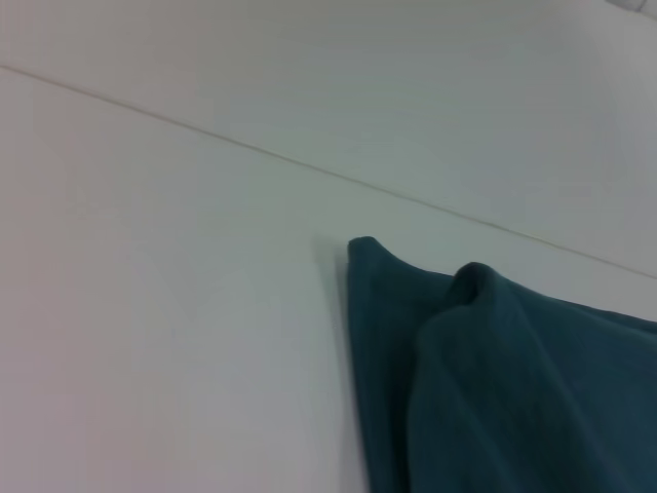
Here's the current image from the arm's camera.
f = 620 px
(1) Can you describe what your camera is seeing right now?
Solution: A folded piece of dark teal fabric lies on a plain, pale surface that has a thin line running diagonally across it.
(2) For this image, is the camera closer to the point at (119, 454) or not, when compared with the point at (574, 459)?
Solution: yes
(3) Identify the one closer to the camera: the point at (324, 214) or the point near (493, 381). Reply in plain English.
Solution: Of the point at (324, 214) and the point near (493, 381), nearest the camera position is the point near (493, 381).
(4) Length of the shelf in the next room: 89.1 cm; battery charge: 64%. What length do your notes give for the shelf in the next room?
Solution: 89.1 cm
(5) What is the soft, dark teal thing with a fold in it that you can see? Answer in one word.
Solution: Fabric
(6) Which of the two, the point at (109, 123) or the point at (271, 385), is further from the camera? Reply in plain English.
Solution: Of the point at (109, 123) and the point at (271, 385), the one with the larger depth is the point at (109, 123).
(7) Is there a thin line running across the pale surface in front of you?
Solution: Yes, there is.
